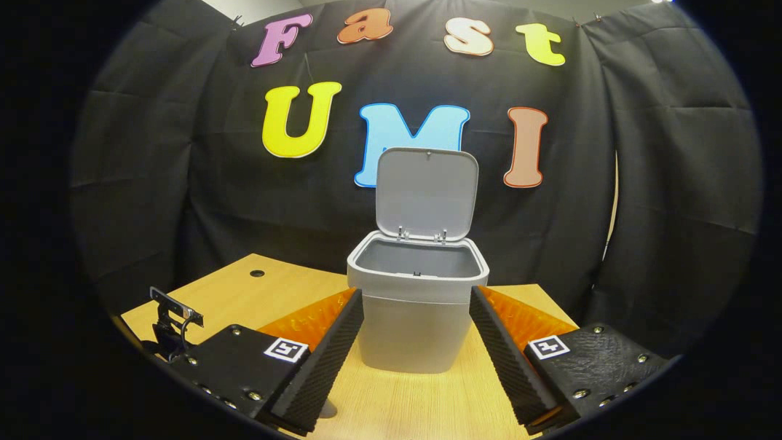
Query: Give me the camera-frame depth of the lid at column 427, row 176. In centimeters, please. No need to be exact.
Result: 43 cm or so.
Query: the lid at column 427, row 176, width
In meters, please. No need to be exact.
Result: I'd estimate 0.19 m.
